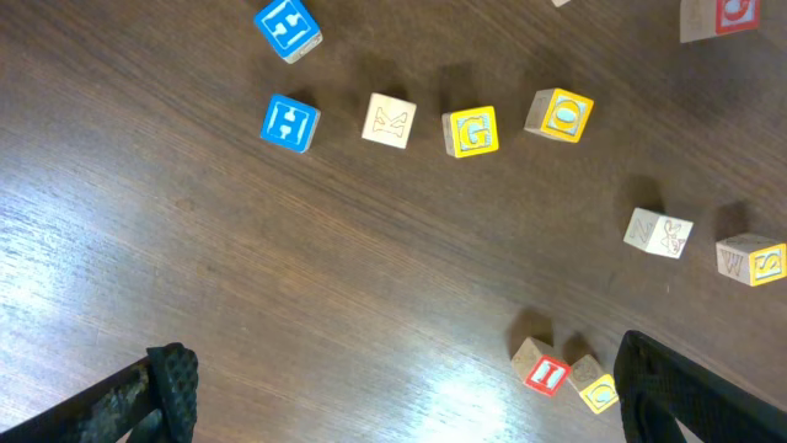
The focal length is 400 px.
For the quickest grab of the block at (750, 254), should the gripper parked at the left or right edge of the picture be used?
right
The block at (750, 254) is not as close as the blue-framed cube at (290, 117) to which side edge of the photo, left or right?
left
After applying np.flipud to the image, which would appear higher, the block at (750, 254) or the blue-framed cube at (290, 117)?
the block
